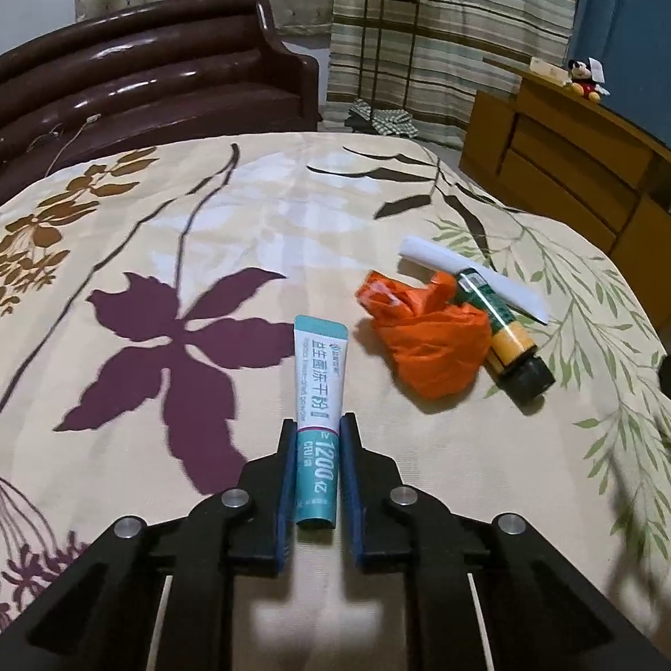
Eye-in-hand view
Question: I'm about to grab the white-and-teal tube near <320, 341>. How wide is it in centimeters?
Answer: About 1.4 cm, judging by the image.

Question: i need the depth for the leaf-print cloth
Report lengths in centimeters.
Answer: Its depth is about 14.1 cm.

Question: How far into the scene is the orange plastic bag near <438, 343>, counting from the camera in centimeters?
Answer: I'd estimate 12.5 cm.

